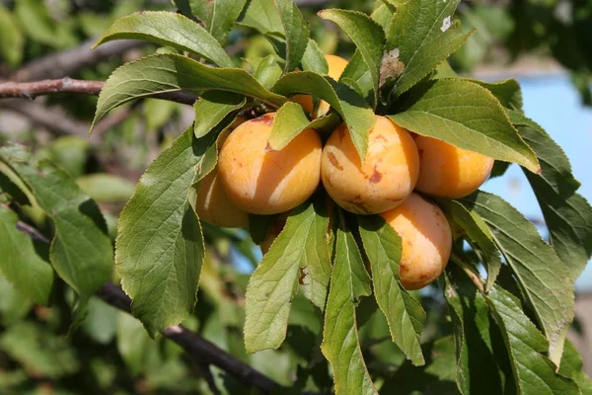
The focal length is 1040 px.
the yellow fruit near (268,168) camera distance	0.371 m.
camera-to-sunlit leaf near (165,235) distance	0.386 m.
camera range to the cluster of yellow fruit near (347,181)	0.367 m.
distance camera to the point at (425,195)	0.401 m.
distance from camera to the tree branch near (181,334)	0.493 m.
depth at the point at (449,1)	0.375 m.
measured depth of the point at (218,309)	0.662 m.
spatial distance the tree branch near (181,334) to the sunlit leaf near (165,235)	0.119 m.
